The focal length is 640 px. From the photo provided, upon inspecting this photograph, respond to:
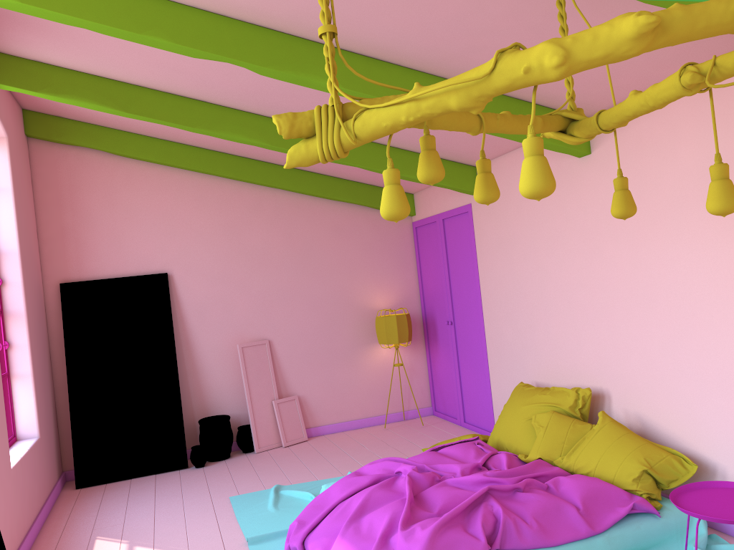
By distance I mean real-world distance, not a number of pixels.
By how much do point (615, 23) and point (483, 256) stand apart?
17.0ft

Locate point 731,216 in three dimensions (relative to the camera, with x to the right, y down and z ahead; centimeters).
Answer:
(218, -39, 380)

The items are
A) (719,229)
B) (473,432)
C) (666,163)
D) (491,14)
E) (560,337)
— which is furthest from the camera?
(473,432)

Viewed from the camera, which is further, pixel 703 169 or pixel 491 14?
pixel 703 169

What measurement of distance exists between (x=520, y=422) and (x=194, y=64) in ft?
12.8

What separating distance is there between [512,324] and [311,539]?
3034mm

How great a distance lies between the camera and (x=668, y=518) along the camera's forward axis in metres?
3.97

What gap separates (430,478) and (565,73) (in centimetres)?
339

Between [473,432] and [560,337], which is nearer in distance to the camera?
[560,337]

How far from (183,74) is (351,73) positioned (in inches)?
66.6

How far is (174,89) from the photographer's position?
563 centimetres

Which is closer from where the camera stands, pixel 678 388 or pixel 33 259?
pixel 678 388

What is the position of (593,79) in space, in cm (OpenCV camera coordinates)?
(151, -136, 425)

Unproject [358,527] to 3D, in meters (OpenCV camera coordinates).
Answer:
(-0.05, 1.56, 4.04)

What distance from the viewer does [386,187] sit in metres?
2.10

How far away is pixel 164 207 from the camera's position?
7.48 meters

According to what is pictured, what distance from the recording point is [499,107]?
470 centimetres

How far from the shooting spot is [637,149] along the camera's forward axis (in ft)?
14.7

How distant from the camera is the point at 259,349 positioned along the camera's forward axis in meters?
7.68

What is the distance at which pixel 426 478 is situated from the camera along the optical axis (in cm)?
445

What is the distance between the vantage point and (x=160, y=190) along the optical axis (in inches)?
294

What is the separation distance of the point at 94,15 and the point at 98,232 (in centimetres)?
382

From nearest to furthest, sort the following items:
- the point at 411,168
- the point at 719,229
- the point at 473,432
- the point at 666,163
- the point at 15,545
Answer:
the point at 719,229
the point at 666,163
the point at 15,545
the point at 411,168
the point at 473,432
